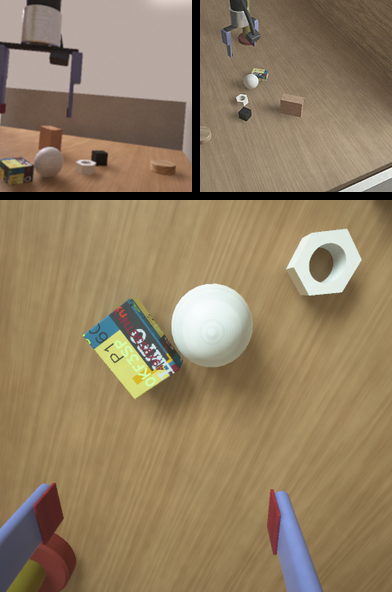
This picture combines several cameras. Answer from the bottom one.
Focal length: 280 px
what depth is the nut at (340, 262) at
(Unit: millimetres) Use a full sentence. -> Measured from the camera, the nut at (340, 262) is 191 millimetres away.
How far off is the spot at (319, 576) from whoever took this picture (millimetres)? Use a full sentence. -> The spot at (319, 576) has a depth from the camera of 318 millimetres.
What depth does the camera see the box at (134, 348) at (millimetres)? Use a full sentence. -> The z-distance from the camera to the box at (134, 348) is 202 millimetres.
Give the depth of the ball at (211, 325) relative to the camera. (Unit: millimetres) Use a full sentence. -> Looking through the camera, the ball at (211, 325) is about 168 millimetres away.
